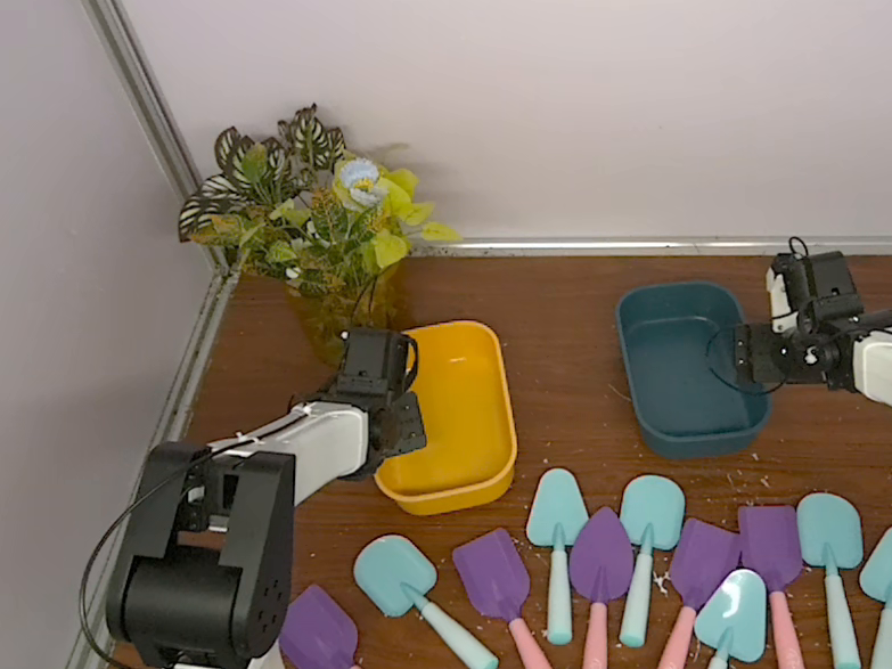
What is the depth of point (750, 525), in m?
0.933
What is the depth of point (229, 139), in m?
0.999
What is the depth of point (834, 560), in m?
0.915
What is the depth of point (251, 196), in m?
1.004
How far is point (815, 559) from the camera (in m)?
0.920
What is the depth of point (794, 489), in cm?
97.9
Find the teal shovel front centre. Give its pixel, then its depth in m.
(736, 598), 0.883 m
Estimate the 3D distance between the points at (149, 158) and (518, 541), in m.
0.702
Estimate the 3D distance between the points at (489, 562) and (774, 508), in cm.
33.3
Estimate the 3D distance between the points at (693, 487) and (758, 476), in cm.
8.1
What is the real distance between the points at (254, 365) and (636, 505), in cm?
54.7
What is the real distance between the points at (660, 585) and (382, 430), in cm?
36.1
